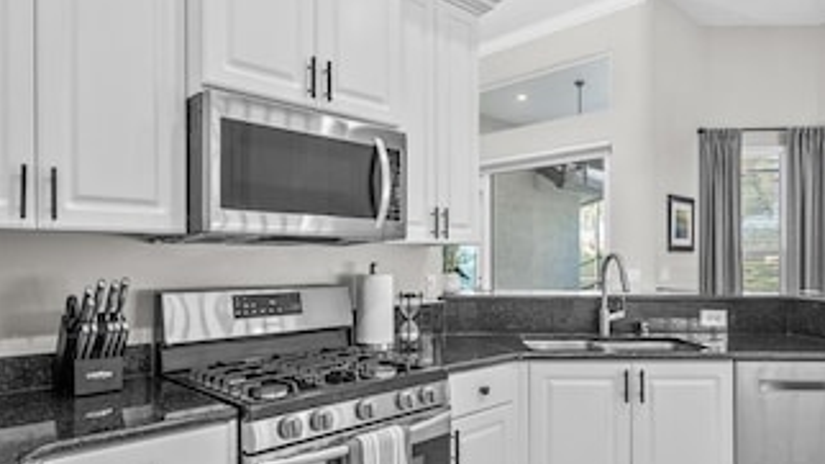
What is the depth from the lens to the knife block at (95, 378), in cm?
175.9
